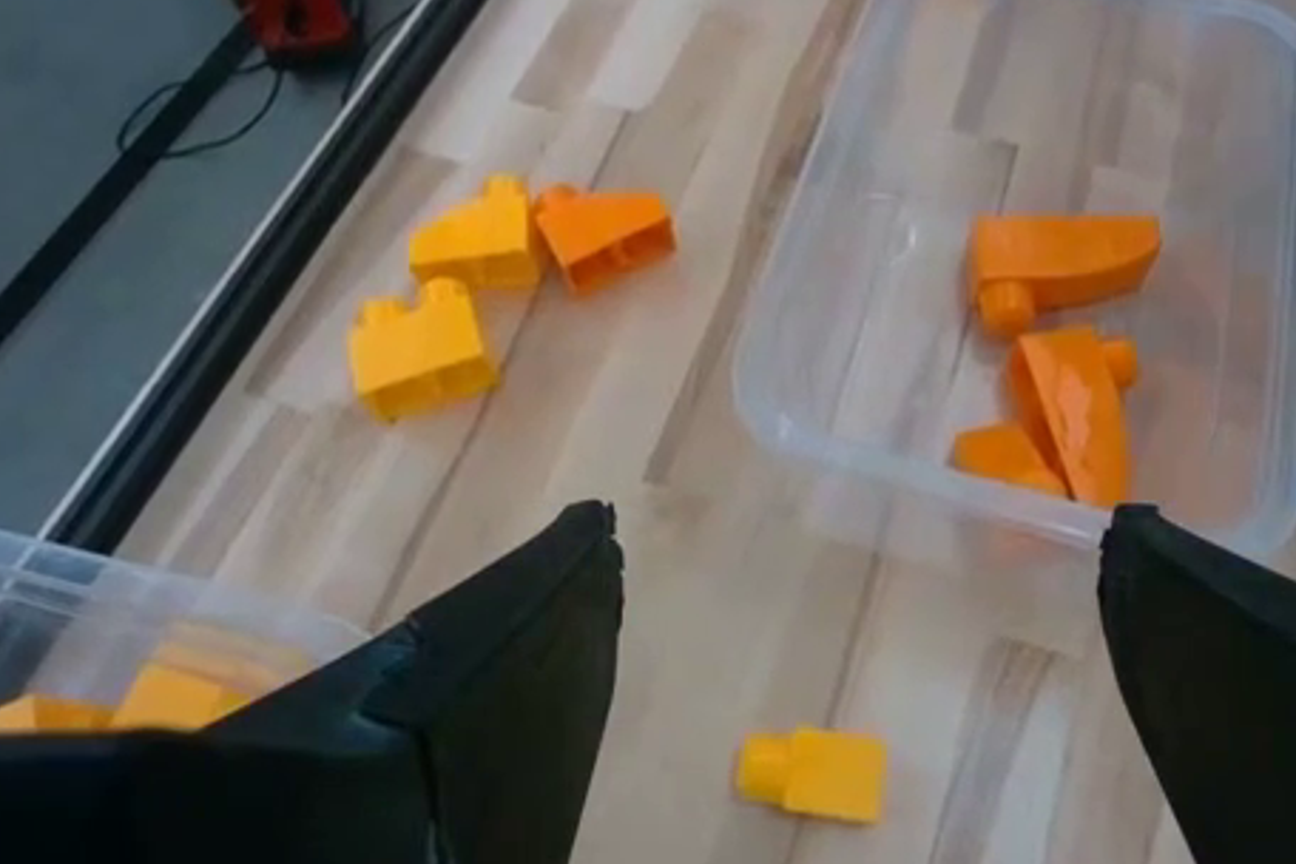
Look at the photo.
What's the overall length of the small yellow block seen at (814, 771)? 58 mm
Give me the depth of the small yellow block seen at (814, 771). 363 mm
